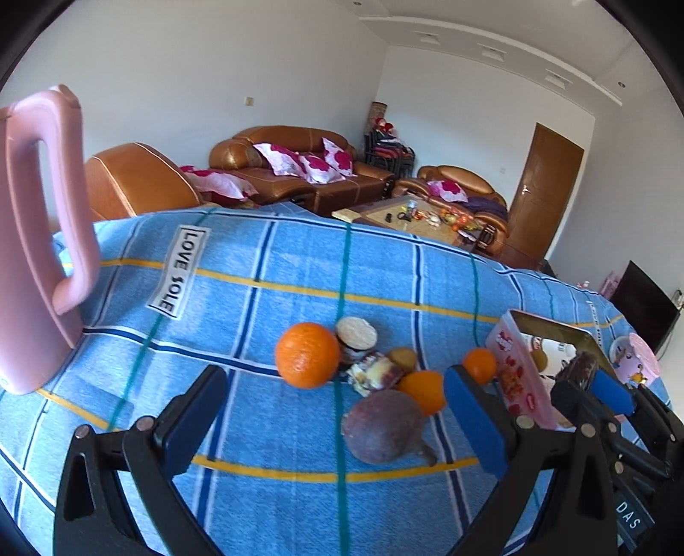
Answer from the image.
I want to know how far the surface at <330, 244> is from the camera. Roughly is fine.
26 centimetres.
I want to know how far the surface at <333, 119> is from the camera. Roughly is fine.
300 centimetres.
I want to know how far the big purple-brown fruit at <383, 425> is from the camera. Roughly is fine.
12 centimetres.
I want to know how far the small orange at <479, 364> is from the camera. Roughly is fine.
20 centimetres.
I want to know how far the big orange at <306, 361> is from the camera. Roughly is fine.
17 centimetres.
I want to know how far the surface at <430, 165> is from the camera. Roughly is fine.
358 centimetres.
